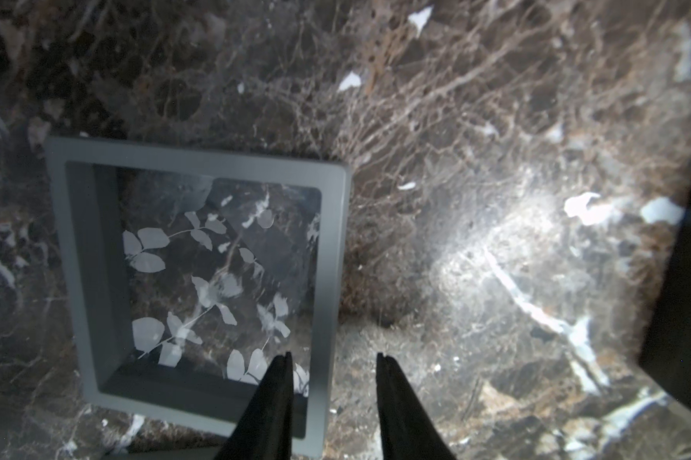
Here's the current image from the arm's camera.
how far do I still have to push forward to be even with the grey brooch box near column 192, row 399
Answer in centimeters. Digits only.
0.9
To aim straight at the grey brooch box, how far up or down in the gripper frame should the gripper travel (centimeters)? Digits only. Positive means down.
3.3
how much to nudge the hand left or right for the grey brooch box
Answer in centimeters. Digits only. Positive means right.
-6.6
